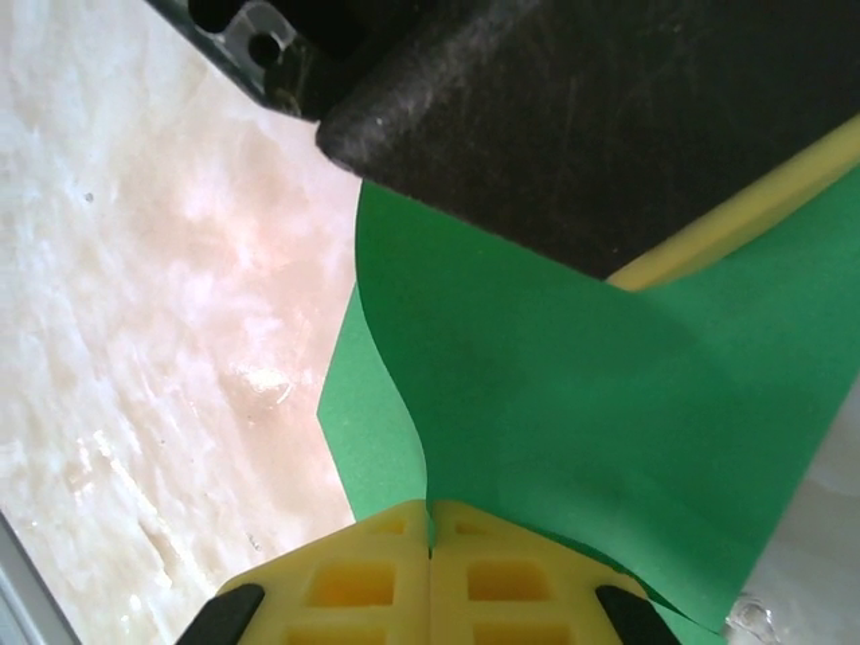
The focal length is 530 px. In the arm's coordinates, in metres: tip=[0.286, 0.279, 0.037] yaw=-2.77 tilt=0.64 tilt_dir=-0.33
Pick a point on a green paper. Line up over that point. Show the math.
Green paper: at (647, 429)
Spot straight below the gripper: (489, 485)
Offset right in the image ≈ 0.032 m
Offset up in the image ≈ 0.016 m
Image right, in the arm's axes = (cos(yaw), sin(yaw)) = (cos(-2.77), sin(-2.77)) = (-0.932, -0.363)
Image up, in the arm's axes = (-sin(yaw), cos(yaw)) = (0.363, -0.932)
Move = offset right × image right + offset up × image up = 0.032 × (-0.932, -0.363) + 0.016 × (0.363, -0.932) = (-0.024, -0.027) m
New position = tip + move = (0.286, 0.279) + (-0.024, -0.027) = (0.262, 0.252) m
Length of the move = √((-0.024)² + (-0.027)²) = 0.036 m
Lined up before the move (within 0.02 m)? 0.036 ≥ 0.02, so no
